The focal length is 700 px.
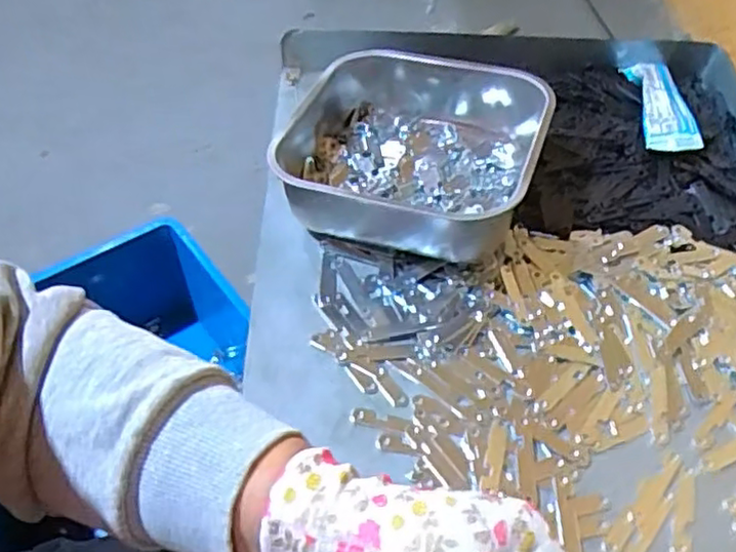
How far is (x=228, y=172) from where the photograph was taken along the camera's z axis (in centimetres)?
178.9

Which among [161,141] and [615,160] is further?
[161,141]

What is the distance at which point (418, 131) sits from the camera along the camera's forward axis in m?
0.566

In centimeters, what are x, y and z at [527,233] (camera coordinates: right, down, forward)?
(11.6, -3.1, 51.0)

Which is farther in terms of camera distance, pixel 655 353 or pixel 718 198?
pixel 718 198

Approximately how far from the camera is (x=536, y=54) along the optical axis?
613mm

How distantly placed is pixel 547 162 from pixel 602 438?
0.236 m

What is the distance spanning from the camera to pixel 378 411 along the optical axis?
0.421 meters

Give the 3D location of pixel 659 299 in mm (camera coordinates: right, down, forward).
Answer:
(199, 16, 480)

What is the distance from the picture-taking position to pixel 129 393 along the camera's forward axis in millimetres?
323

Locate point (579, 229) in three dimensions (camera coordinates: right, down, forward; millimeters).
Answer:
(155, -34, 513)

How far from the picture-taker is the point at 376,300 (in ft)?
1.562

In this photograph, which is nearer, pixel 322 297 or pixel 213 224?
pixel 322 297

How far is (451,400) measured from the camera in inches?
16.68

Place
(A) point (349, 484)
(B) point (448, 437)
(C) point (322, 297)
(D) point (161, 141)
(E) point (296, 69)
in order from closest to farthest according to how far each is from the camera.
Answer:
(A) point (349, 484)
(B) point (448, 437)
(C) point (322, 297)
(E) point (296, 69)
(D) point (161, 141)

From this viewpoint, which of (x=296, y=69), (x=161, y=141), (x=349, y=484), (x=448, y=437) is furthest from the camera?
(x=161, y=141)

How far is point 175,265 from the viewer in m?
1.070

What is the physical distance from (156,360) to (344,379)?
130 millimetres

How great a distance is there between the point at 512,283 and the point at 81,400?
0.286 metres

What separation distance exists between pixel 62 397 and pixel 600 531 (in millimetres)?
285

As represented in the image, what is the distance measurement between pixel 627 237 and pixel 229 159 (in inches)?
55.46

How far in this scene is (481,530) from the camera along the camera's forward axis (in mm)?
280

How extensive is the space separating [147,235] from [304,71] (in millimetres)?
513
